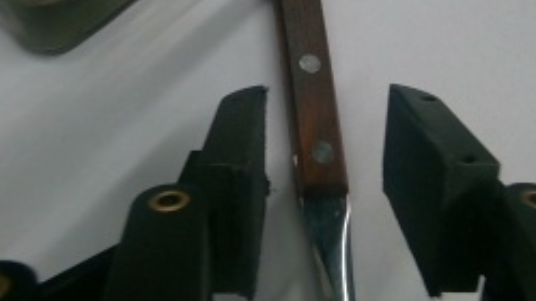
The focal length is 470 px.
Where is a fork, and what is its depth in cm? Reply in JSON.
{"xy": [311, 95], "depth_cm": 12.9}
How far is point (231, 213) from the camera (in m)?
0.075
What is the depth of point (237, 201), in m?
0.074
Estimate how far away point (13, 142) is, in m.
0.123
